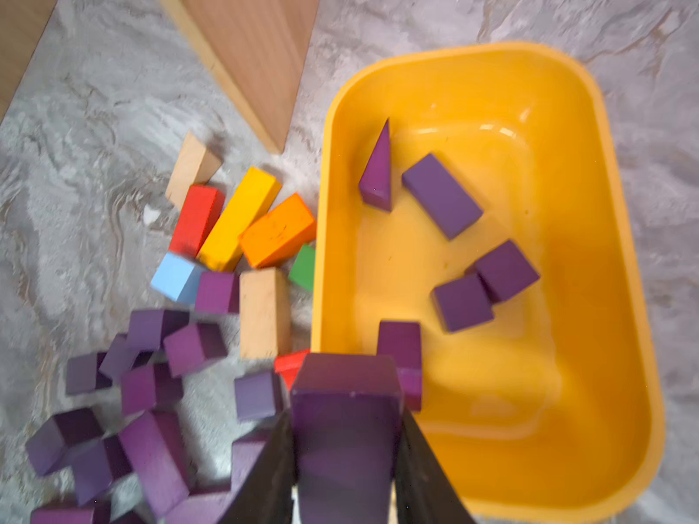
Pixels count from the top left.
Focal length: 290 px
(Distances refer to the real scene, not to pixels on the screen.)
Input: Could you work out the distance between the spot at pixel [329, 332] and the spot at pixel [465, 249]?
Output: 12.0 cm
Input: the depth at the spot at pixel [344, 268]?
Output: 21.3 cm
Input: What's the z-distance of the spot at pixel [525, 382] from the camera?
Output: 20.1 cm
Input: Estimate how far from the lens the spot at pixel [64, 277] is.
Output: 28.6 cm
Input: the depth at the spot at pixel [329, 332]?
Output: 18.0 cm
Input: Need the farther of the spot at pixel [39, 202] and the spot at pixel [465, 249] from the camera.
Output: the spot at pixel [39, 202]
